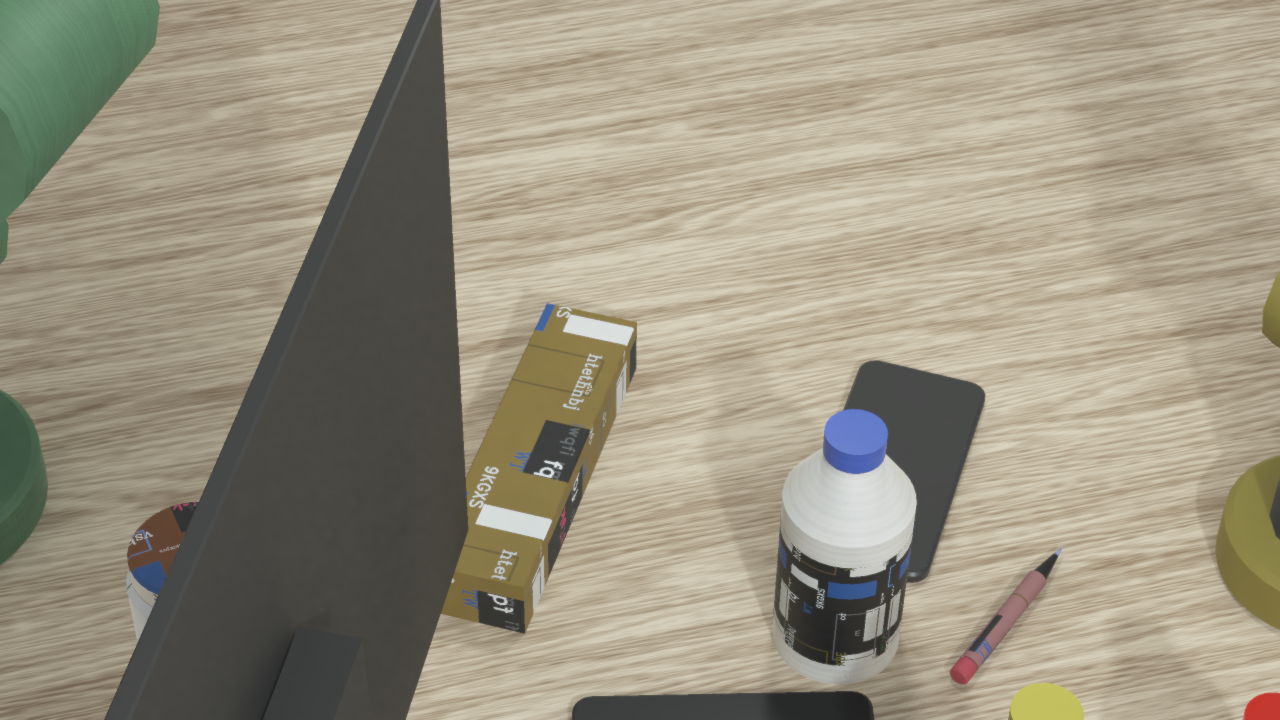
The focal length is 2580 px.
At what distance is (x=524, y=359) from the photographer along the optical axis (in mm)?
1410

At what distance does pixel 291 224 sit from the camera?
5.064 ft

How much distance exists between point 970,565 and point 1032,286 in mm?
223

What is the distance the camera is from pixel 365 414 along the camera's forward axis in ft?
3.365

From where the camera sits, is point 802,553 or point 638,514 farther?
point 638,514

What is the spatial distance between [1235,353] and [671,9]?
452 mm

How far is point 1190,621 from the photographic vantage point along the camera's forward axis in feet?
4.372

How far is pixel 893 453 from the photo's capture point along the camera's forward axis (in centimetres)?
140.4

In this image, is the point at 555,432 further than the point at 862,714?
Yes

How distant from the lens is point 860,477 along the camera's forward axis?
1221 millimetres

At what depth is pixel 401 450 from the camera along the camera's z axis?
1100 millimetres

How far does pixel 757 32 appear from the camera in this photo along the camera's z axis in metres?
1.682

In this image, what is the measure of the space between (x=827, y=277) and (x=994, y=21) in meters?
0.277

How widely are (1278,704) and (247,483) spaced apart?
19.63 inches

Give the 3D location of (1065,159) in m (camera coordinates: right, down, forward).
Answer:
(0.263, -0.124, 1.595)

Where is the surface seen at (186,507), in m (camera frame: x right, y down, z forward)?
(-0.208, 0.068, 1.182)

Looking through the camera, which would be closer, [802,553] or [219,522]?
[219,522]

